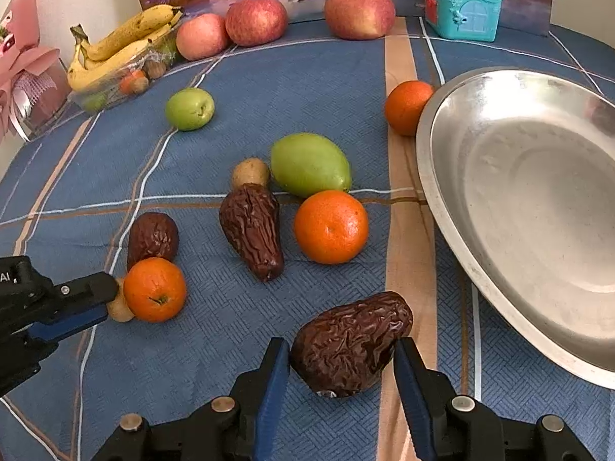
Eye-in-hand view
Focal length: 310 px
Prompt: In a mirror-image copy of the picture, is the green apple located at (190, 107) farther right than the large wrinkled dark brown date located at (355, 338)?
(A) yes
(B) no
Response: (A)

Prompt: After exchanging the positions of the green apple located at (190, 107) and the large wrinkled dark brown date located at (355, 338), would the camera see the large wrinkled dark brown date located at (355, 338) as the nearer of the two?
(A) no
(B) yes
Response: (A)

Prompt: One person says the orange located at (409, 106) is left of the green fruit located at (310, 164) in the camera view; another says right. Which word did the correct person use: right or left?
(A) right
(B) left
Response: (A)

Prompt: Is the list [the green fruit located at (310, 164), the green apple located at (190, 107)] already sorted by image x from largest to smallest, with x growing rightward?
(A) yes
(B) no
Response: (A)

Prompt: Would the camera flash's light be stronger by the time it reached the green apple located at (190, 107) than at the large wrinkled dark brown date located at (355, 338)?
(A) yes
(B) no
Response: (B)

